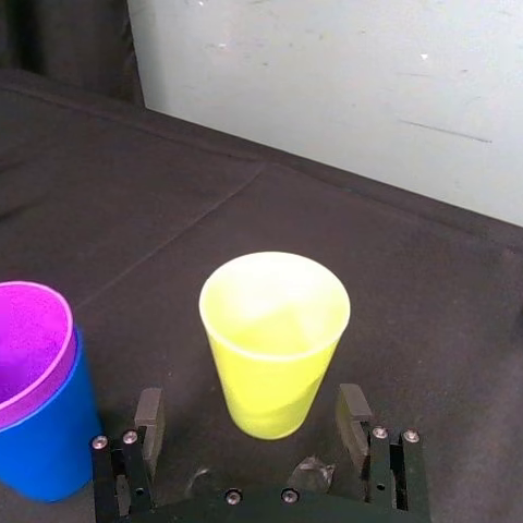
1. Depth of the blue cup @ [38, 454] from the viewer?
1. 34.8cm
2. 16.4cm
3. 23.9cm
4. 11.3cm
2. 16.4cm
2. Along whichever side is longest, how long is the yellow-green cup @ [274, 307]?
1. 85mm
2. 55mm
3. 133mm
1. 85mm
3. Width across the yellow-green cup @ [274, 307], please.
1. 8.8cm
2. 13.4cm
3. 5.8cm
3. 5.8cm
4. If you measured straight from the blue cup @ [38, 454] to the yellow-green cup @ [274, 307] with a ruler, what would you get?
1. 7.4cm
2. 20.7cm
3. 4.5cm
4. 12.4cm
4. 12.4cm
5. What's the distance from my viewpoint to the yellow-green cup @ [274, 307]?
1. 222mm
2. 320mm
1. 222mm
